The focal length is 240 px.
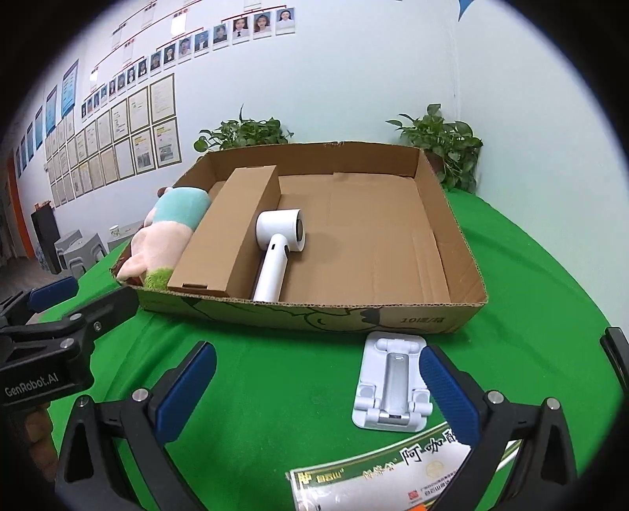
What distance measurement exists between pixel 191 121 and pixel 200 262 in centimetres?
136.8

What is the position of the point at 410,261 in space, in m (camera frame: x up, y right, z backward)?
(0.012, 0.133, -0.326)

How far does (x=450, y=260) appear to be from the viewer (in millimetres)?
288

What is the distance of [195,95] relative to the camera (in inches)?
39.48

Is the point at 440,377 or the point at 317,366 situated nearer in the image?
the point at 440,377

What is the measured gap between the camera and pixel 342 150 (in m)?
0.45

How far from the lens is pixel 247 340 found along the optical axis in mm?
247

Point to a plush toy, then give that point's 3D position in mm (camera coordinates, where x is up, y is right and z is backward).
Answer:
[165,236], at (41, -186, -253)

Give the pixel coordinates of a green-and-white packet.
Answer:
[377, 480]

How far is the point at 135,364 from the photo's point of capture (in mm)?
202

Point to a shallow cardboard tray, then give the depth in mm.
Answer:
(464, 311), 192 mm

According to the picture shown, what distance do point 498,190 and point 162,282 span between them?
1006 mm

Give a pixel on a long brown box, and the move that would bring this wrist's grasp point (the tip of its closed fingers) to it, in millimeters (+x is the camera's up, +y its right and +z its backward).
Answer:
(228, 236), offset (75, -105, -140)

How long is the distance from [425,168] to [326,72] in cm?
99.7

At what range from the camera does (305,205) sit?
1.351 feet

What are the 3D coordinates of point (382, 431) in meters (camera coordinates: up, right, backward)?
(-0.134, 0.054, -0.160)

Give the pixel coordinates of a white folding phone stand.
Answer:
(393, 381)

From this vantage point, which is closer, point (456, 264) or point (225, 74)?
point (456, 264)

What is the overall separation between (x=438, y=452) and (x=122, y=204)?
2.18 m

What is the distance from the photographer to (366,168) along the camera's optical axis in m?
0.48

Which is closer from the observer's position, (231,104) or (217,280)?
(217,280)

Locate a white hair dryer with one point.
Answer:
(277,252)

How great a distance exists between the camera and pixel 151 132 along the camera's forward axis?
1.12 m
